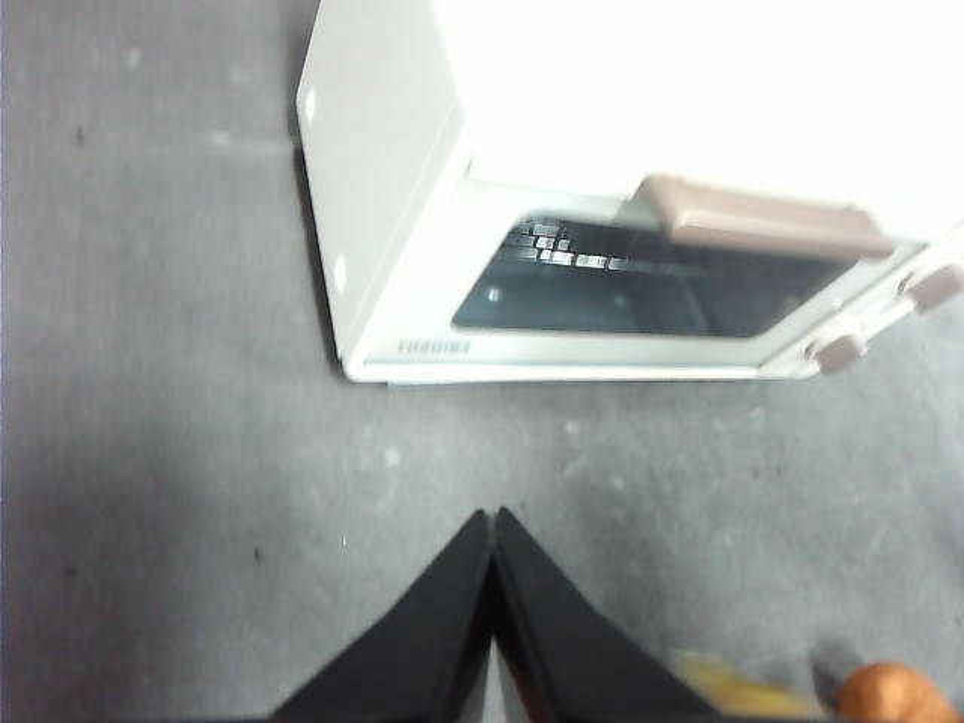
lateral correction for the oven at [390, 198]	left
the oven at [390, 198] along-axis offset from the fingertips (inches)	7
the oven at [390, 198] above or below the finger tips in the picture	above
